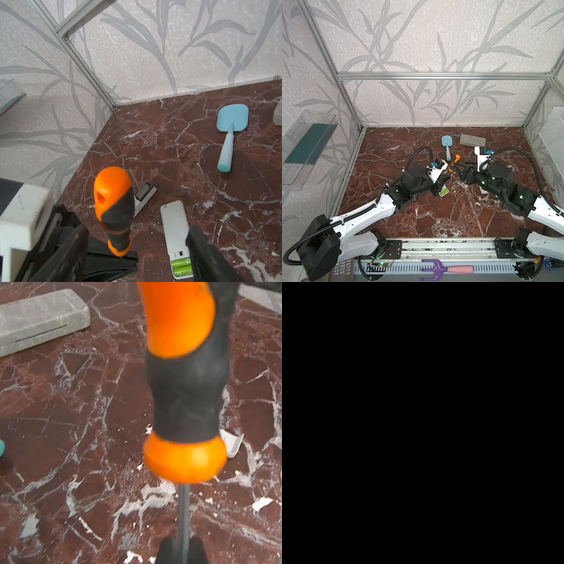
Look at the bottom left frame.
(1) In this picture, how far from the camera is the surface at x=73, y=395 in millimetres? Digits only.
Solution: 401
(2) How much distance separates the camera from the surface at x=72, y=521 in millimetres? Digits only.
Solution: 310
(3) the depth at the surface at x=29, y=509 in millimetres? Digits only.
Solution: 315
